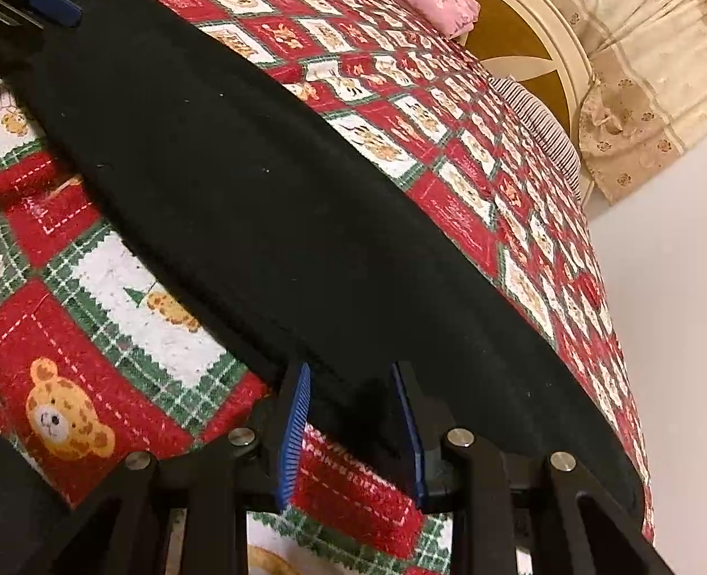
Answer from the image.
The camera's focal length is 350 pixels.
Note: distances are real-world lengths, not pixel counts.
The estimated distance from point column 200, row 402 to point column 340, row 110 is 11 in.
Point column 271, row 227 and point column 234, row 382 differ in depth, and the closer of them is point column 234, row 382.
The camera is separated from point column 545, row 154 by 47 in.
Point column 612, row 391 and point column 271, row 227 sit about 20 in from each other.
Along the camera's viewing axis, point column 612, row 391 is 15 in out.
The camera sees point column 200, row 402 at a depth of 4 in.
